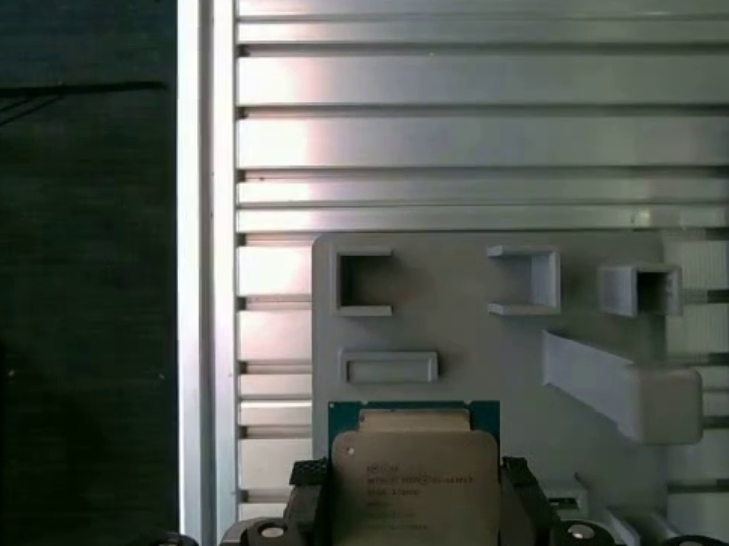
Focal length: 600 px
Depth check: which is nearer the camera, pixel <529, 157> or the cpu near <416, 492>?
the cpu near <416, 492>

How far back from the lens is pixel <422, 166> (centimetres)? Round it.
37 centimetres

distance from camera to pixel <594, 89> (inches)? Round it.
15 inches

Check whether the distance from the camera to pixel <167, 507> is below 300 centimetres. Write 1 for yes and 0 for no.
1

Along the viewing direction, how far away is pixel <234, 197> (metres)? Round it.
0.37 metres

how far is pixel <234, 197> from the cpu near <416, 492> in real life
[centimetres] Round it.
26 centimetres

